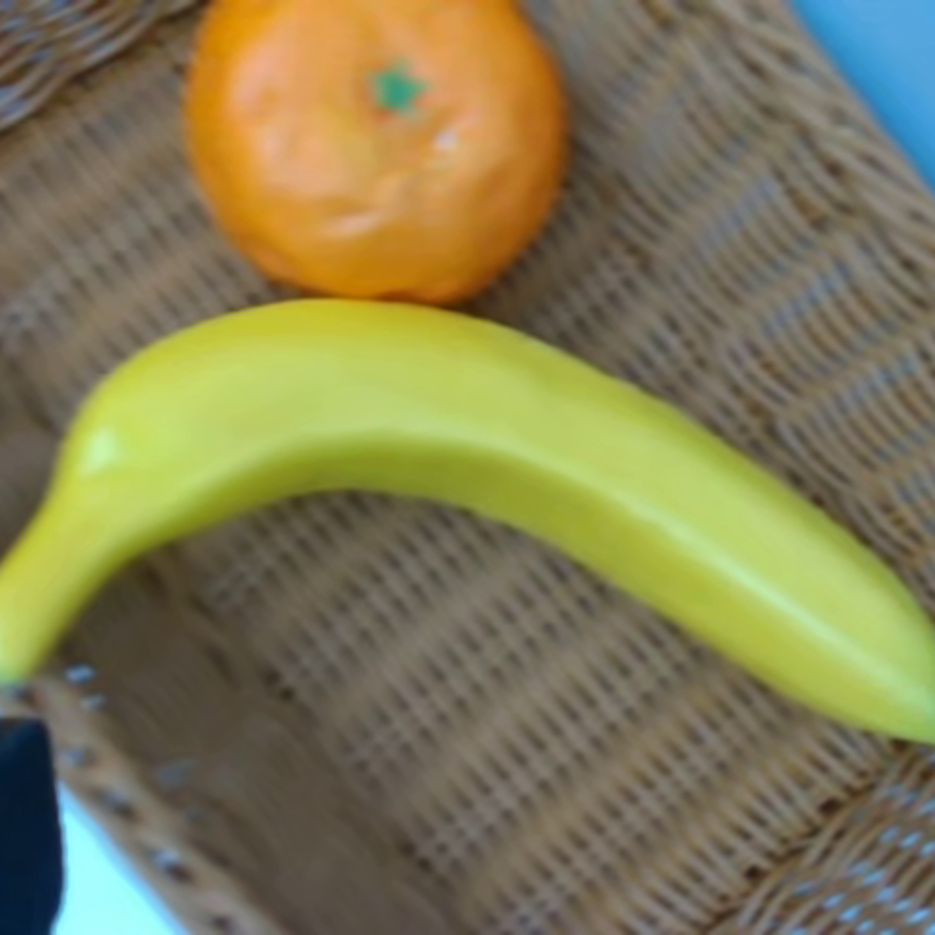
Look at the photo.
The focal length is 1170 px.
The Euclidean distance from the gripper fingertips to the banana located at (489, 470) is 0.116m.
